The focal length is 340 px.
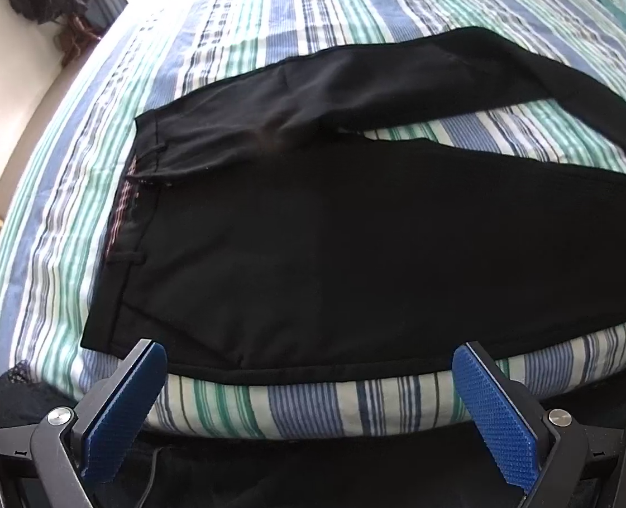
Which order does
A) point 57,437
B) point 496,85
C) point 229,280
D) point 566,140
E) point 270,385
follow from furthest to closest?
point 496,85 > point 566,140 > point 229,280 > point 270,385 > point 57,437

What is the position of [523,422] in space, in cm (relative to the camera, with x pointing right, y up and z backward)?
(5.1, -4.2, -6.5)

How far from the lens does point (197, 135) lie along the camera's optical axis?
0.379 metres

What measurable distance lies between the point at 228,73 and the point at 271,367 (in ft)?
1.422

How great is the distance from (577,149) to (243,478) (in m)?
0.513

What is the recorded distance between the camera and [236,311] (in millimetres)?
271

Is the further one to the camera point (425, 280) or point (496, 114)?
point (496, 114)

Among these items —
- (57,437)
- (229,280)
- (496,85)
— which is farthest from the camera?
(496,85)

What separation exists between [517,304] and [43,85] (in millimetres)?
2655

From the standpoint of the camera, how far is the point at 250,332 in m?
0.262

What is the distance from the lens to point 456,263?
0.267 metres

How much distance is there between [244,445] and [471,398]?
26.4cm

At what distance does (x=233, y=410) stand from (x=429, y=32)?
0.587 m

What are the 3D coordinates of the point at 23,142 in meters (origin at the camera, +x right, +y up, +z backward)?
(-1.676, 0.635, -1.394)

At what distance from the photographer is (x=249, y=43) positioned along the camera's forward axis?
49.9 centimetres

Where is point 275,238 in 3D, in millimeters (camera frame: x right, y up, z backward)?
(-33, 13, -297)

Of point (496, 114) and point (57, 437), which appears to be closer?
point (57, 437)

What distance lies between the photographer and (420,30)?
0.460m

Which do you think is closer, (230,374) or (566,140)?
(230,374)

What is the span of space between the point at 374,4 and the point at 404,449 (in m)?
0.707

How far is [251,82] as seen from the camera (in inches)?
16.97

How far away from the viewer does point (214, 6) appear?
619 millimetres

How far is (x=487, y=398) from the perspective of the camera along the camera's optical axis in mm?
85
